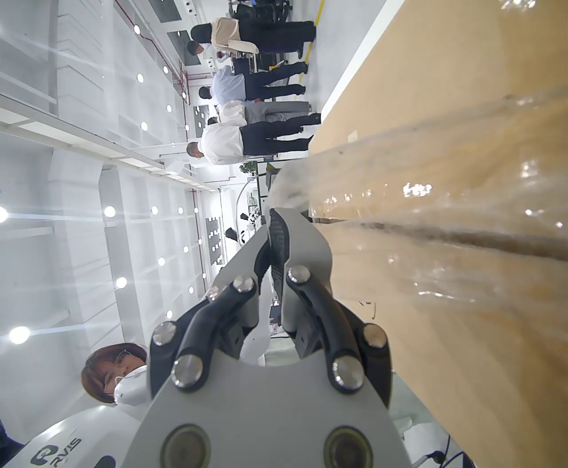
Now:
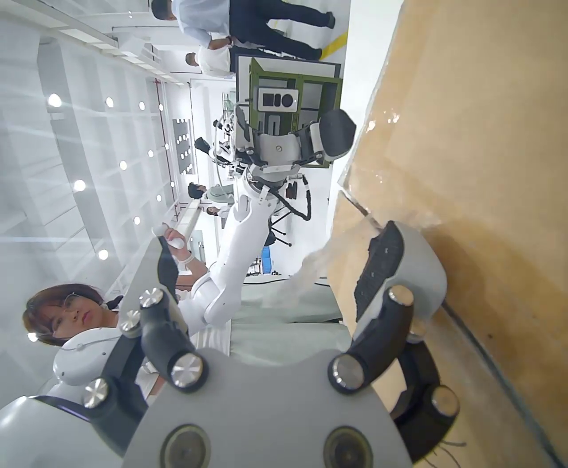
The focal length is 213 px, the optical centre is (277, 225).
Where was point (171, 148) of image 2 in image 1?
[203, 243]
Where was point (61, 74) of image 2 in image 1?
[118, 191]
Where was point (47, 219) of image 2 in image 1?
[88, 316]
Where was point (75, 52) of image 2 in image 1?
[130, 175]
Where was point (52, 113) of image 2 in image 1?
[106, 221]
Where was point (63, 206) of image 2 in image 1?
[104, 303]
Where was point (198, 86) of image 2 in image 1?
[226, 190]
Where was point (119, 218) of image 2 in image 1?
[152, 313]
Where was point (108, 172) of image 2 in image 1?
[147, 269]
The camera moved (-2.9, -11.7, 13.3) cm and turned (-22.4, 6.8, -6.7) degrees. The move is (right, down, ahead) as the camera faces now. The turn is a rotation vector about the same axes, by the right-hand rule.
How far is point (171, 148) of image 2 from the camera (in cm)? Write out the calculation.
Same point in image 1: (203, 243)
Lens distortion: small
Without the rotation = (203, 243) rotated by (22.4, -6.8, 6.7) degrees = (171, 145)
Shift in y = 145 − 148 = -3 px, too small to triangulate
Depth by eye ≈ 607.9 cm
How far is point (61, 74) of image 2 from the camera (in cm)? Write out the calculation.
Same point in image 1: (118, 191)
Lens distortion: too large to triangulate
Depth by eye ≈ 317.5 cm
